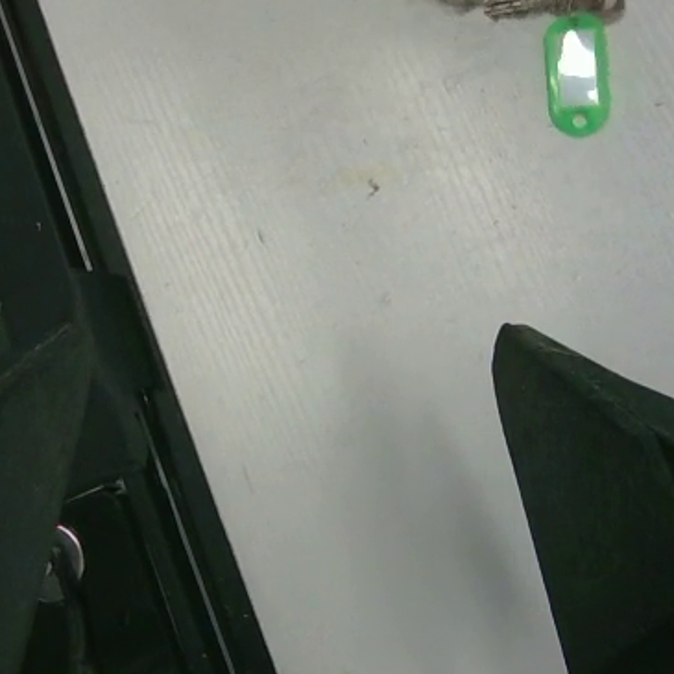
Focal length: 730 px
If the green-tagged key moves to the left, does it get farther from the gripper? No
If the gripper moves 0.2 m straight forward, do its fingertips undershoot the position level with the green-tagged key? No
